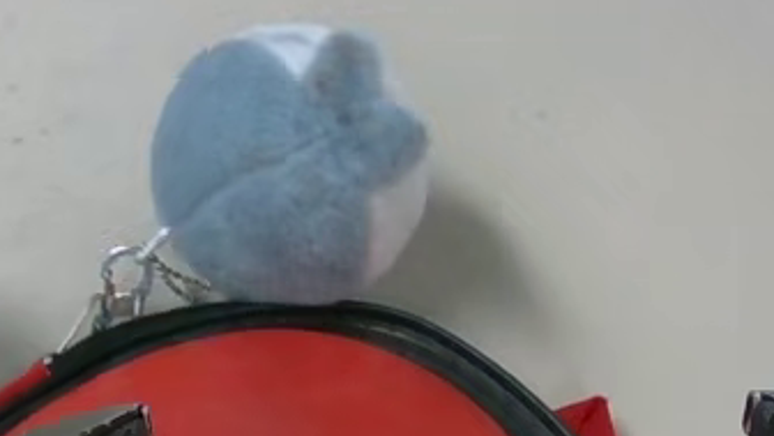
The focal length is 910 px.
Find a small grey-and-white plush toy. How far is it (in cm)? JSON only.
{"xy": [286, 153], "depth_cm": 21.4}
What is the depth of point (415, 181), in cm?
23.2
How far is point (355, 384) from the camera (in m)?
0.24
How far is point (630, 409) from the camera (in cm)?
26.3
